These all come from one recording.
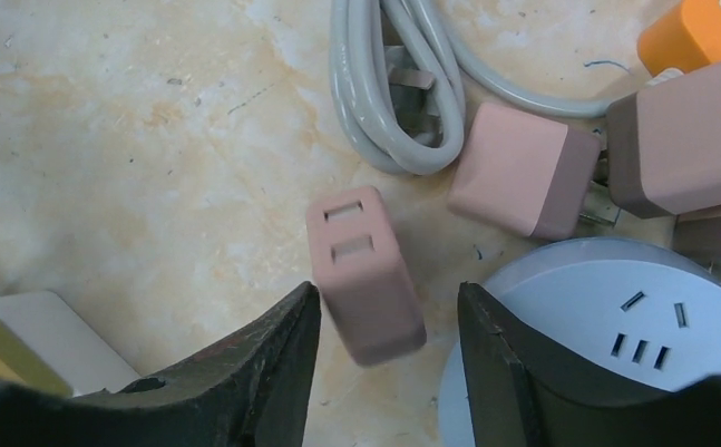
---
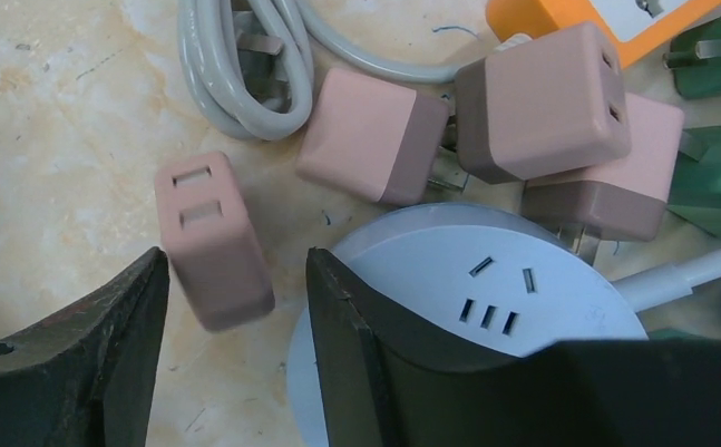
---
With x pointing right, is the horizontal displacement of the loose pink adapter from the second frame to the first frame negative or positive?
Positive.

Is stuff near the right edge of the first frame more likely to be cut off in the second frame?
No.

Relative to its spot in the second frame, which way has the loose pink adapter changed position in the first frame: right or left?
Right.

